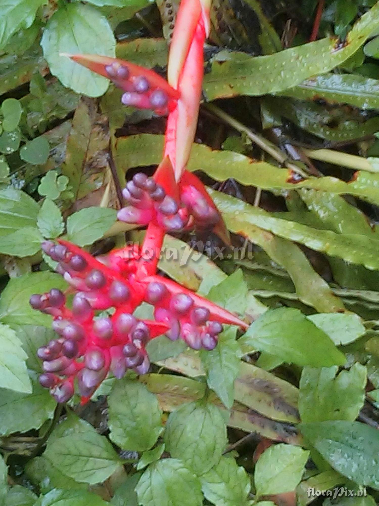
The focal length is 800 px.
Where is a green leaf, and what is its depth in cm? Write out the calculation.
Location: (292, 339)
Edges: (251, 324), (345, 358)
Apparent size = √((345 − 251)² + (358 − 324)²) = 100 px
Real size ≈ 6.4 cm
Depth = focal length × real size ÷ apparent size = 800 × 6.4 ÷ 100 = 51.2 cm
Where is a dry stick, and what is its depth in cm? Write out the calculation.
Location: (256, 139)
Edges: (206, 103), (307, 176)
Apparent size = √((307 − 206)² + (176 − 103)²) = 125 px
Real size ≈ 10.4 cm
Depth = focal length × real size ÷ apparent size = 800 × 10.4 ÷ 125 = 66.6 cm
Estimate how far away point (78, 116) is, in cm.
65.5
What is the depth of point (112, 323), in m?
0.444
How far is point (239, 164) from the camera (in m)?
0.635
